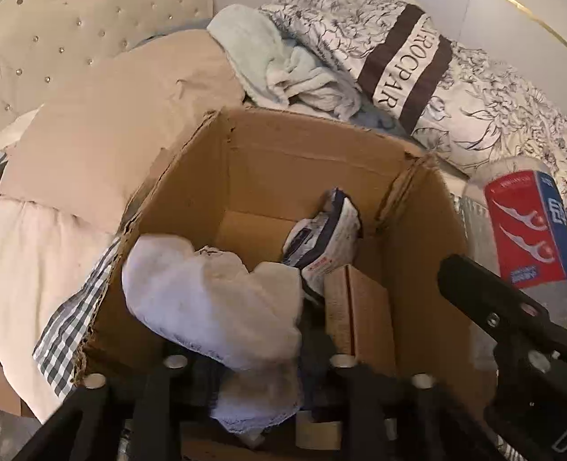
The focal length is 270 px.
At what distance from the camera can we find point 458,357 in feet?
0.494

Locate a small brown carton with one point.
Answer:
(361, 314)

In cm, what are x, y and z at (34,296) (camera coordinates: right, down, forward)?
(-30.3, 7.8, 22.5)

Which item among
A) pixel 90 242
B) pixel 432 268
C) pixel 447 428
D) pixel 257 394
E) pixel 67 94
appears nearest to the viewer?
pixel 447 428

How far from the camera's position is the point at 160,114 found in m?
0.345

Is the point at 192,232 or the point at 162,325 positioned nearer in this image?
the point at 162,325

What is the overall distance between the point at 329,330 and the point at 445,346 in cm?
9.9

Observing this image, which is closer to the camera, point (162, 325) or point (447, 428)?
point (447, 428)

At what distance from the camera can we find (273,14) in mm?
480

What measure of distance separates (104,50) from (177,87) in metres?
0.756

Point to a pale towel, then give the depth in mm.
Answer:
(281,61), 508 mm

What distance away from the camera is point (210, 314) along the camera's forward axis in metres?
0.076

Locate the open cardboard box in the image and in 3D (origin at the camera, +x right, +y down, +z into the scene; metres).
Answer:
(269, 159), at (-0.014, -0.075, 0.282)

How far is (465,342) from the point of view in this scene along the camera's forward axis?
5.83 inches

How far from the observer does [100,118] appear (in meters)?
0.302

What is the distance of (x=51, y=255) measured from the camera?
0.261m

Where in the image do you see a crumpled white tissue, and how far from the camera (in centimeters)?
[211,301], 7.7 centimeters

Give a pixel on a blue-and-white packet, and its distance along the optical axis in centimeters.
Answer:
[327,239], 24.9 centimeters

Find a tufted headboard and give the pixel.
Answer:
(46, 47)

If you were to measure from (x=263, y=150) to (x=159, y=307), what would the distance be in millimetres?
225

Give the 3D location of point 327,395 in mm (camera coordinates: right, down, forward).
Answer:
(13, 46, 67)

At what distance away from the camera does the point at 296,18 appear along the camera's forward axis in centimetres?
45.0

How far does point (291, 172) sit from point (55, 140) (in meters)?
0.348
